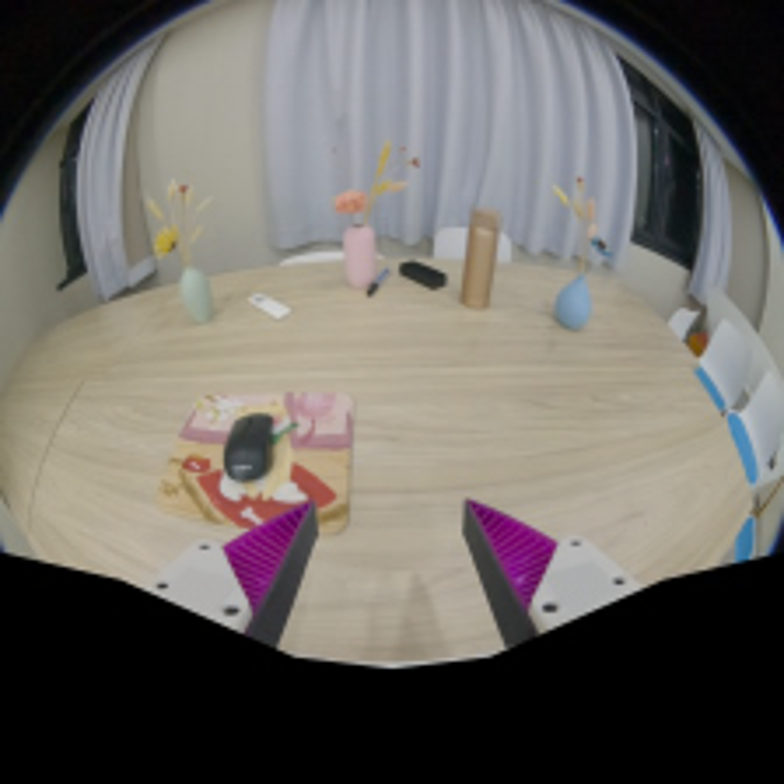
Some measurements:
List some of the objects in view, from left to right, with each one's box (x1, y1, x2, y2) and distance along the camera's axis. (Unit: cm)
colorful mouse pad: [158, 392, 354, 532], 38.6 cm
light green vase: [178, 266, 214, 322], 51.6 cm
black computer mouse: [224, 413, 273, 483], 32.5 cm
white remote control: [248, 294, 290, 318], 61.5 cm
dried flower: [336, 189, 368, 214], 50.8 cm
pink vase: [343, 224, 378, 290], 59.9 cm
black case: [399, 259, 448, 290], 68.9 cm
white chair: [434, 228, 511, 262], 111.2 cm
brown cylindrical bottle: [462, 210, 500, 308], 50.7 cm
blue vase: [553, 273, 592, 329], 54.2 cm

